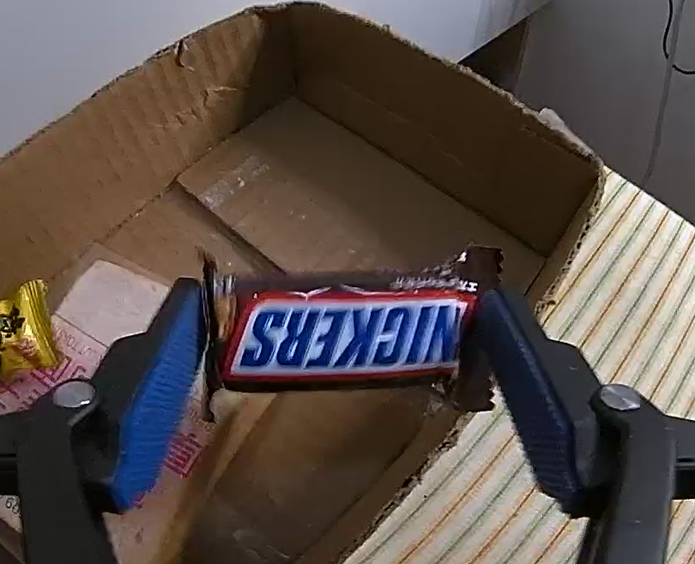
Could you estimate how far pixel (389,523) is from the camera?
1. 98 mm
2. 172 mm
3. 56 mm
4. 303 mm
2

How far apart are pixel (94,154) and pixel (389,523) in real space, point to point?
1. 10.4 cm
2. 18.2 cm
2

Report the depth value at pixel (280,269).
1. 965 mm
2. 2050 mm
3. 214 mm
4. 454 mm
3

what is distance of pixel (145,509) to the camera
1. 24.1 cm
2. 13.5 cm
2

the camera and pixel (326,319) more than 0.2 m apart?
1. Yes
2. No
2

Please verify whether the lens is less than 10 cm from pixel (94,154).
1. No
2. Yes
1

